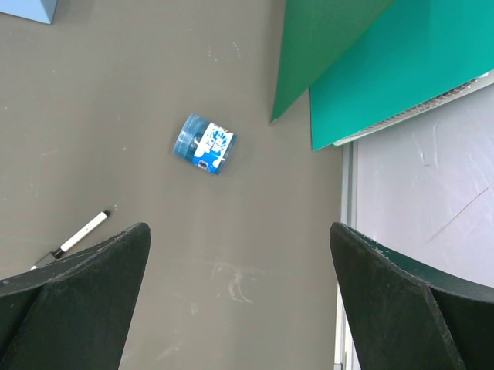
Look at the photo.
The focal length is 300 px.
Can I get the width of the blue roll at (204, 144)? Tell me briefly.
Edge to edge, the blue roll at (204, 144) spans 70mm.
